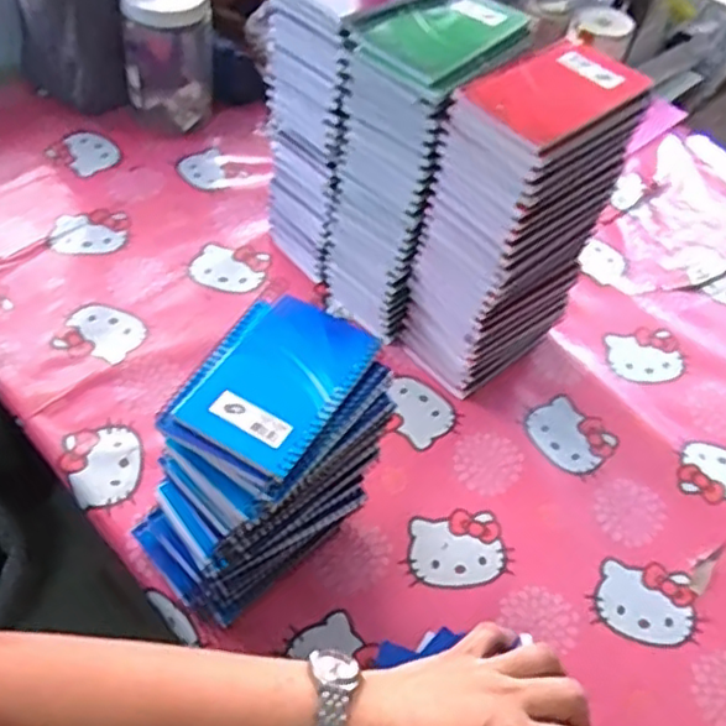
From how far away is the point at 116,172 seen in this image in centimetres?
88.4

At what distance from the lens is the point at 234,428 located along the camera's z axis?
18.52 inches

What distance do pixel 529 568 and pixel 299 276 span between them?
1.324 feet

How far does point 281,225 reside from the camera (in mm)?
837

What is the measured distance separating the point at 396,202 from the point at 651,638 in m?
0.414

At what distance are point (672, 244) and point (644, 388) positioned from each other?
0.230 m

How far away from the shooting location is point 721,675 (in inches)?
23.58

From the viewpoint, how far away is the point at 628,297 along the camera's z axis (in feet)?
2.810

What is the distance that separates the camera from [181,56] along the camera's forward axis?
3.007ft

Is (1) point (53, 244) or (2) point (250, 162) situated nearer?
(1) point (53, 244)

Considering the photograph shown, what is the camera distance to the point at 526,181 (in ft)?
1.788

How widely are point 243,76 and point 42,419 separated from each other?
0.524 m

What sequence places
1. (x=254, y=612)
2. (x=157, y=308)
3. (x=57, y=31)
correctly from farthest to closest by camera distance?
(x=57, y=31) → (x=157, y=308) → (x=254, y=612)

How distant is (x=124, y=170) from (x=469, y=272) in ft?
1.489

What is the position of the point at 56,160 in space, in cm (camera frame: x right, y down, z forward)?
(-35.5, -23.3, 88.5)

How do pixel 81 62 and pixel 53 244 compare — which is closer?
pixel 53 244

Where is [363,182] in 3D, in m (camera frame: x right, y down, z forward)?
(-0.001, -0.158, 0.687)

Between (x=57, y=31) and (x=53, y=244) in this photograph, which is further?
(x=57, y=31)

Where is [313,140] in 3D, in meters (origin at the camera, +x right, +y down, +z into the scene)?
(-0.046, -0.204, 0.718)

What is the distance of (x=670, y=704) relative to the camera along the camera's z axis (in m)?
0.583

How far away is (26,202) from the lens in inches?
32.89

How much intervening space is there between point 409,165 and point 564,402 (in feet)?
0.928

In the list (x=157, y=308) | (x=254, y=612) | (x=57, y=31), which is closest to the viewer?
(x=254, y=612)
